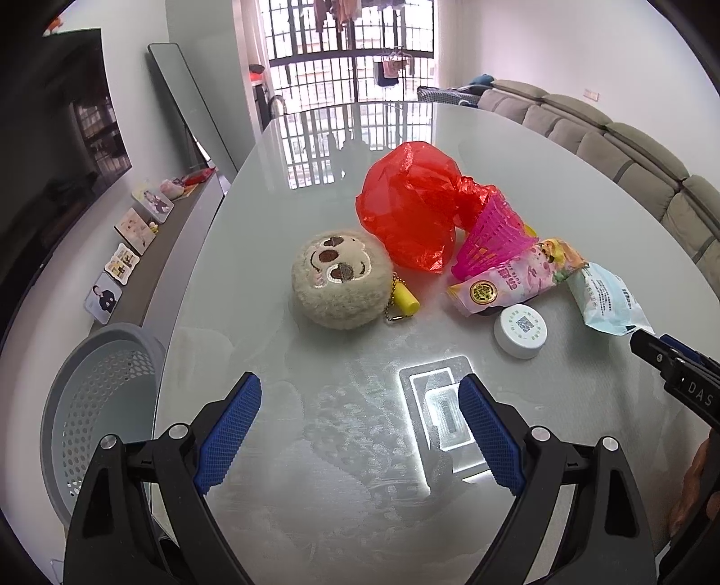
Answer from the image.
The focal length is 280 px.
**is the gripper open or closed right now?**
The gripper is open.

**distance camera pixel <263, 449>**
13.4 centimetres.

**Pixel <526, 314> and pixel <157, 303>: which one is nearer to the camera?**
Pixel <526, 314>.

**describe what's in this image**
A gripper is over a glossy table holding several small items, including a fluffy plush ball and some packets, in a room with a sofa and a barred window.

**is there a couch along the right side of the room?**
Yes, there's a couch along the right side.

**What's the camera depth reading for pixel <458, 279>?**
20.2 centimetres.

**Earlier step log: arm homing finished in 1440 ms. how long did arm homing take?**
1440 ms

